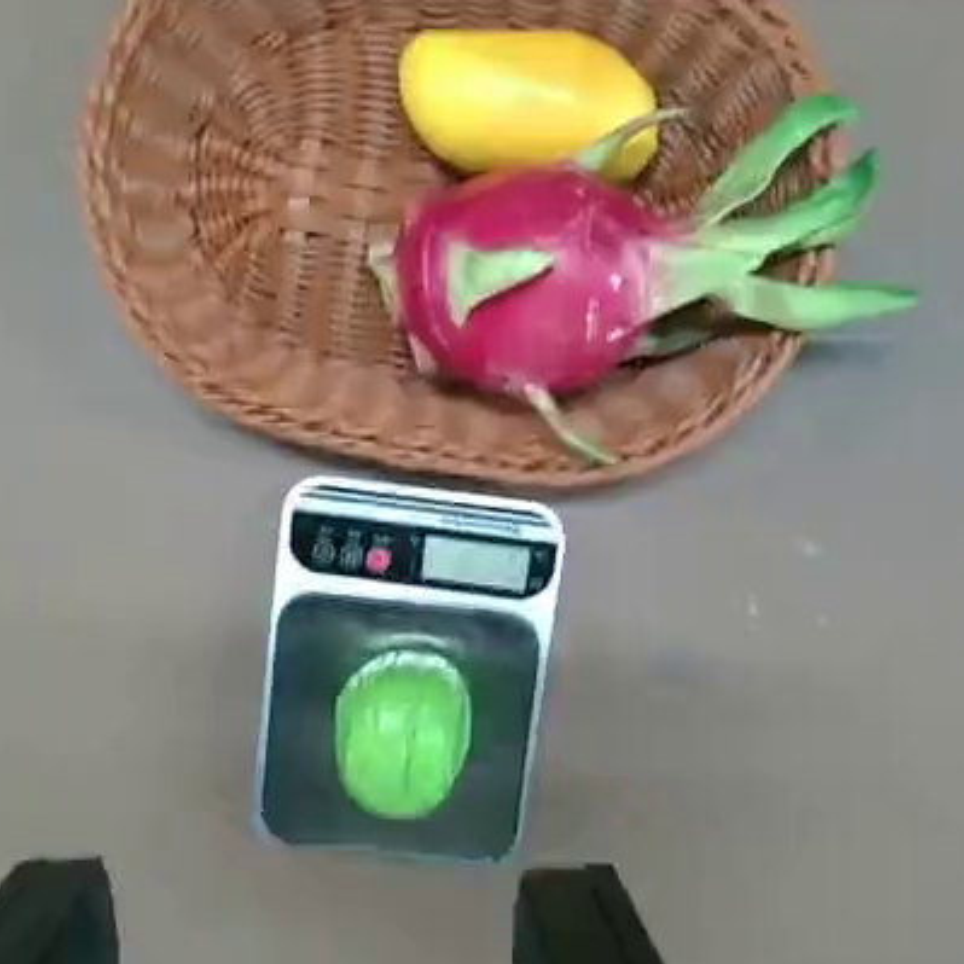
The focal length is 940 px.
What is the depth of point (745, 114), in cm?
43.1
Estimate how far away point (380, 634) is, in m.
0.490
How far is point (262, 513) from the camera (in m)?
0.509
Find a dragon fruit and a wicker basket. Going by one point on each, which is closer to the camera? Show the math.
Dragon fruit: at (530, 279), depth ≈ 36.6 cm
Wicker basket: at (250, 146), depth ≈ 47.5 cm
Depths: 36.6 < 47.5
Answer: dragon fruit
